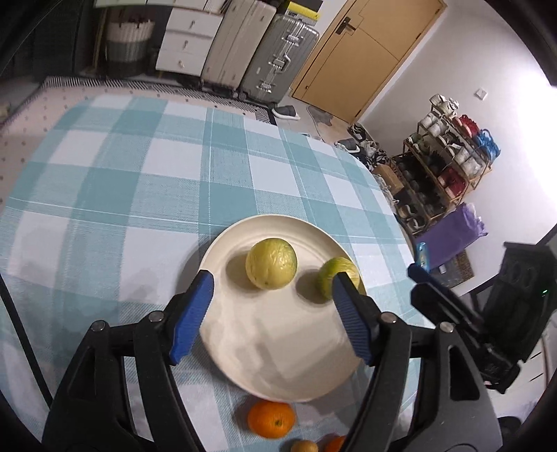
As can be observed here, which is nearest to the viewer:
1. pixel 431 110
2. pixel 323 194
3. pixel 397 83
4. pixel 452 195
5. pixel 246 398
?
pixel 246 398

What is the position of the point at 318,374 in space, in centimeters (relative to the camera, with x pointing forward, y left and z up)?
(20.5, -5.4, -19.1)

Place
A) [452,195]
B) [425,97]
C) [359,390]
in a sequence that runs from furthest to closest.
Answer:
1. [425,97]
2. [452,195]
3. [359,390]

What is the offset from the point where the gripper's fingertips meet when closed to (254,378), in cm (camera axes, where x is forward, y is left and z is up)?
(4.7, 2.0, -13.3)

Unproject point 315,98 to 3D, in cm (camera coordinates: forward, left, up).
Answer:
(257.9, -57.2, 164.0)

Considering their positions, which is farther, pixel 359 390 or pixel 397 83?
pixel 397 83

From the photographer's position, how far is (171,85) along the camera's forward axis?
1.426m

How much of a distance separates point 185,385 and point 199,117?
1.511 feet

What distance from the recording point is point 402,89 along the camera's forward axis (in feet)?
7.320

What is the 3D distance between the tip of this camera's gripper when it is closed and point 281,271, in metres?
0.093

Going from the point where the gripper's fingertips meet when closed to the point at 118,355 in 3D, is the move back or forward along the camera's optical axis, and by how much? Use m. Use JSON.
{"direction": "back", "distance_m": 0.070}

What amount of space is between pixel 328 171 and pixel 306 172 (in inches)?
3.12

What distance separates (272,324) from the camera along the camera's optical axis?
0.747 feet

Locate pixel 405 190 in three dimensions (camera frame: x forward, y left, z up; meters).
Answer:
(1.874, -1.336, 0.285)

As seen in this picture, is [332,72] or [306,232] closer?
[306,232]

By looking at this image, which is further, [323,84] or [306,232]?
[323,84]

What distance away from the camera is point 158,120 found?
342 millimetres

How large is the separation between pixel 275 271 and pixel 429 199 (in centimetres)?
208.8

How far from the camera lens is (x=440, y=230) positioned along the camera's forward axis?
1.435 metres

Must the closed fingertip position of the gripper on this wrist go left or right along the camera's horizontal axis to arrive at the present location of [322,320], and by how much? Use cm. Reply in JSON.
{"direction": "right", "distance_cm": 6.4}

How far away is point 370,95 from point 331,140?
1.392m

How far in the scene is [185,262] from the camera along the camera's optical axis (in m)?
0.231

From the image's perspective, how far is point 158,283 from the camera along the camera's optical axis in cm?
20.1

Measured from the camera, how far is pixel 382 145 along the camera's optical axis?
2.587 metres

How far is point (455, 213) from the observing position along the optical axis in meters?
1.300

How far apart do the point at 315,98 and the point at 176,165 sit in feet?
9.369

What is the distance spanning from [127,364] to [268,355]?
153 mm
